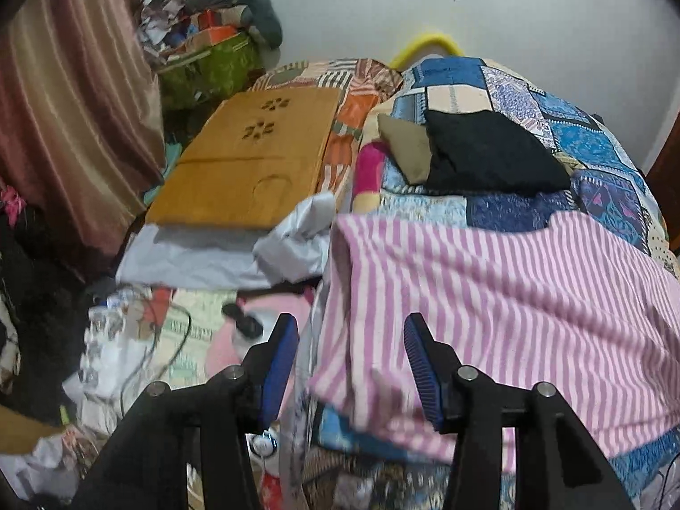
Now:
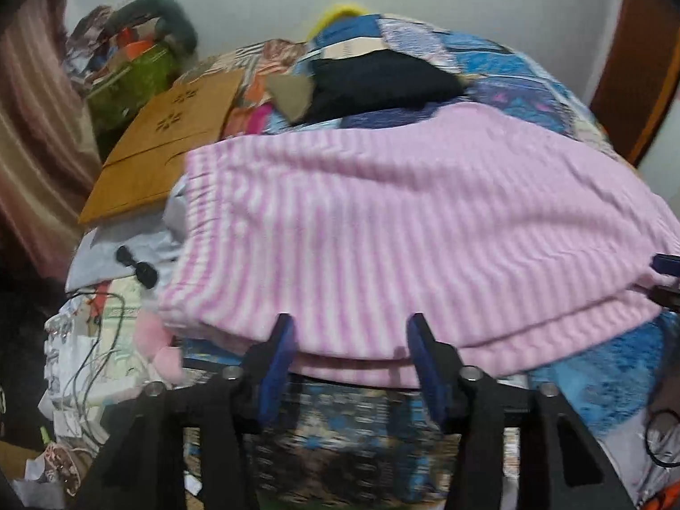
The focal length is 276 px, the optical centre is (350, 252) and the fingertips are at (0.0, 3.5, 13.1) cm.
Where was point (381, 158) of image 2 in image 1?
[512, 273]
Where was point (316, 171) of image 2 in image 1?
[462, 277]
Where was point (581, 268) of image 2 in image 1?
[634, 399]
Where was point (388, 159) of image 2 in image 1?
[518, 275]
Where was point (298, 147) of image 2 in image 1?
[446, 247]
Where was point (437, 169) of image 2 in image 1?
[554, 291]
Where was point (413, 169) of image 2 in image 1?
[536, 289]
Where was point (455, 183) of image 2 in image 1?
[564, 305]
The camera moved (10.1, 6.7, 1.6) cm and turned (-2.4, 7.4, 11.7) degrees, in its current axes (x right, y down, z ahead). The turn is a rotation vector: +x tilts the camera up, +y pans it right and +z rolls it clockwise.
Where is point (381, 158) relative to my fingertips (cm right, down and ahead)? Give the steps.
Same point in image 1: (512, 273)
Lens distortion: too large to triangulate
Estimated depth ≈ 20.8 cm
Right of the camera ≈ 2.4 cm
Down from the camera ≈ -7.4 cm
From the fingertips = (right, down, depth) - fingertips = (2.4, -7.4, 20.8) - (0.0, 3.5, 13.1) = (2.4, -10.9, 7.7) cm
If I closed now, would that point be between the fingertips? no
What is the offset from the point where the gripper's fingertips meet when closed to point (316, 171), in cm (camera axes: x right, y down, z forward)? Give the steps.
Same point in image 1: (462, 277)
Lens distortion: too large to triangulate
Estimated depth ≈ 20.9 cm
Right of the camera ≈ -2.7 cm
Down from the camera ≈ -6.4 cm
From the fingertips = (right, down, depth) - fingertips = (-2.7, -6.4, 20.9) - (0.0, 3.5, 13.1) = (-2.7, -9.9, 7.8) cm
If I closed now, would that point be between the fingertips? no
